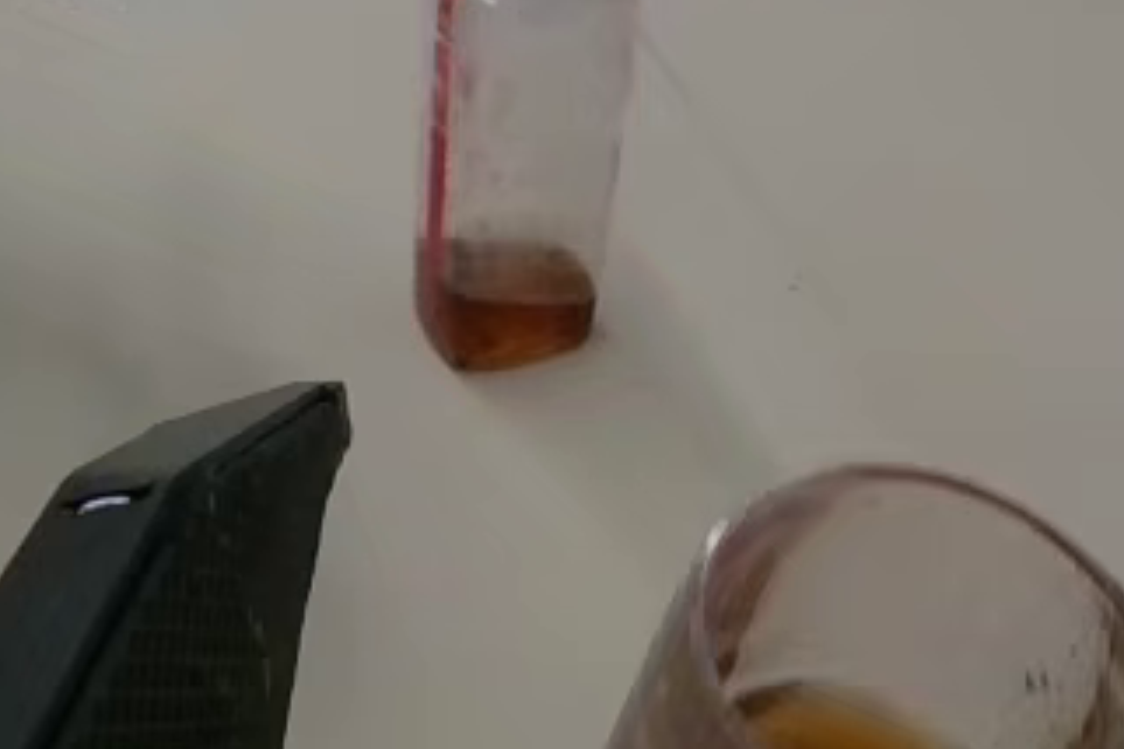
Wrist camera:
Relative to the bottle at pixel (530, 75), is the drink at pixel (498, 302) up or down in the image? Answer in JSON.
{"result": "down"}
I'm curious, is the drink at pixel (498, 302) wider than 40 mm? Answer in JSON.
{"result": true}
